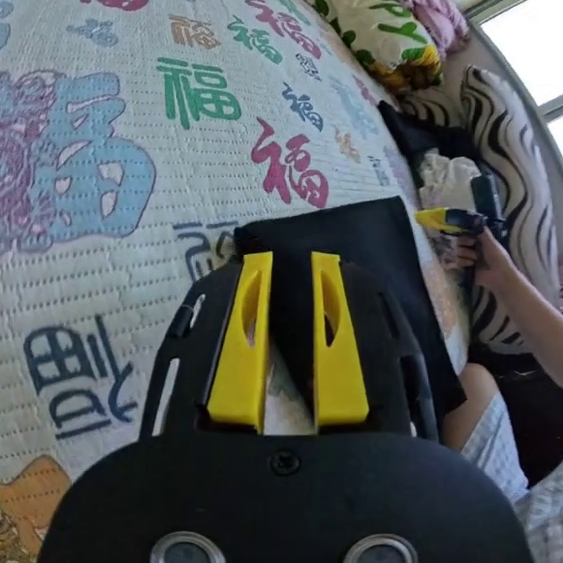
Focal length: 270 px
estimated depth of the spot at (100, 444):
5.1 in.
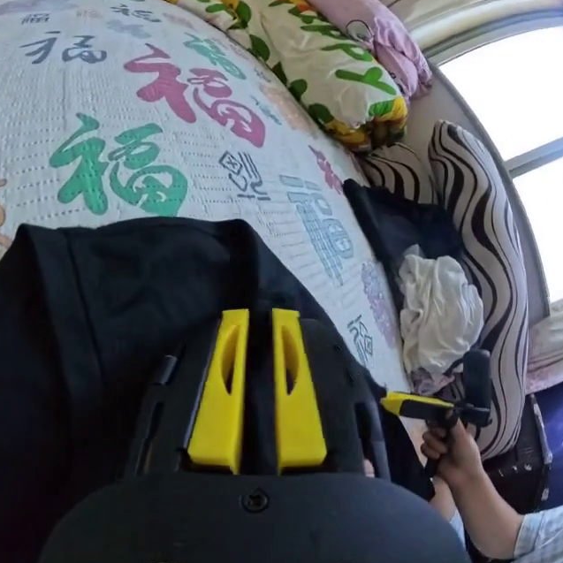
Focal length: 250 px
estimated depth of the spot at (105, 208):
5.4 in.
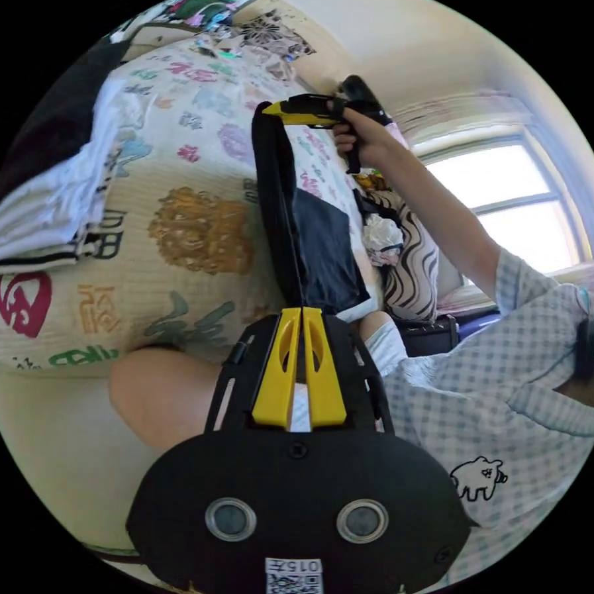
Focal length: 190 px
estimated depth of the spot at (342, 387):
2.7 in.
